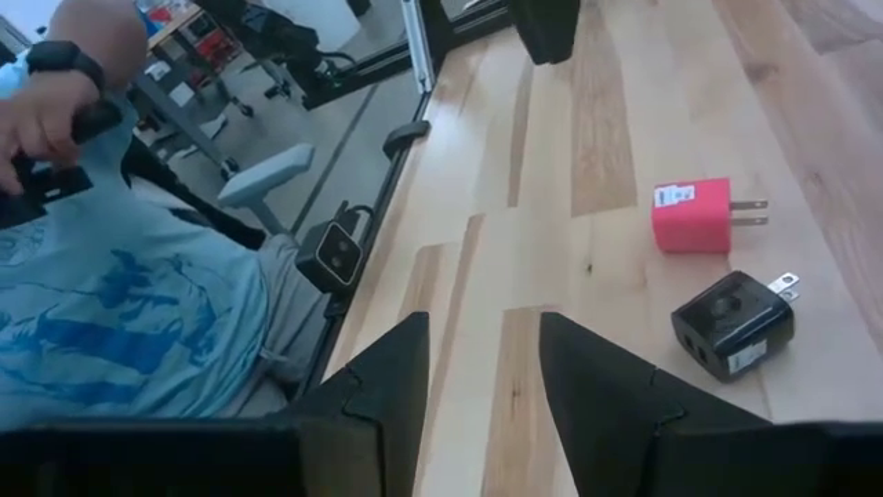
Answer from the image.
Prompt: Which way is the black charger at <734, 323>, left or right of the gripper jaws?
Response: Right

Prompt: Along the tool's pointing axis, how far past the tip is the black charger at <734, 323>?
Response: 3.0 inches

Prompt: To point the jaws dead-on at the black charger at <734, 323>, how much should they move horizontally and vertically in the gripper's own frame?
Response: 4.6 inches to the right and 1.7 inches down

